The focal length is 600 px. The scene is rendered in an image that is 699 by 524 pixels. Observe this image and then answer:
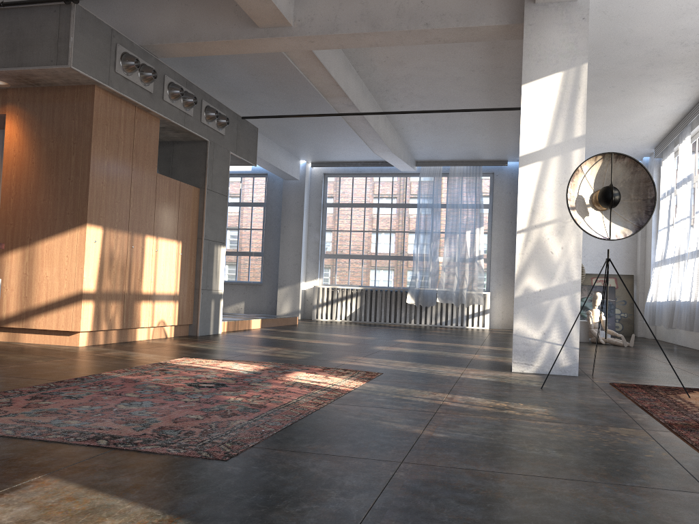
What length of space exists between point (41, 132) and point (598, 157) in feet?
18.2

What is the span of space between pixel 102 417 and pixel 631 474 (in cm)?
236

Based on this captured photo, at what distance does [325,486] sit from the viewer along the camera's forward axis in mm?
2024

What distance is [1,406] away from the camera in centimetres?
305

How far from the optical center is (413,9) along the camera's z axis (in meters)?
6.13

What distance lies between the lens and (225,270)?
15.9 metres

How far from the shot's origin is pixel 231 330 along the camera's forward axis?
9.64 meters

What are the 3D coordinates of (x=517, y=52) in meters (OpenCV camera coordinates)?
(1.90, -2.96, 8.05)

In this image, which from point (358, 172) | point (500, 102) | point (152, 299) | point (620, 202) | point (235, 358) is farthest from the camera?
point (358, 172)

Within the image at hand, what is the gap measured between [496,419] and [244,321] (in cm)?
736

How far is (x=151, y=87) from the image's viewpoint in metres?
7.02

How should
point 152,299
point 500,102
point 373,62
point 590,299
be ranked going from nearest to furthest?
1. point 152,299
2. point 373,62
3. point 500,102
4. point 590,299

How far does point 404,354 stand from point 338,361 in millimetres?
1260

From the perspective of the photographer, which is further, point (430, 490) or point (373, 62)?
point (373, 62)

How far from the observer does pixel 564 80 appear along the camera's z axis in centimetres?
561

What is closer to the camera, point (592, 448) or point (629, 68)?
point (592, 448)

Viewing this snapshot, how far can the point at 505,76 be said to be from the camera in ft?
29.2

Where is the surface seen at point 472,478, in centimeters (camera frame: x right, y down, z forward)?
(35, 73, 218)

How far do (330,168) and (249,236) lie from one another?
9.08ft

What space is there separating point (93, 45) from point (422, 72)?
15.0ft

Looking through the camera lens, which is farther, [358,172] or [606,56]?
[358,172]

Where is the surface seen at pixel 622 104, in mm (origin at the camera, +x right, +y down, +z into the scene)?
(4045, -2806, 9906)

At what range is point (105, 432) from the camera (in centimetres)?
261
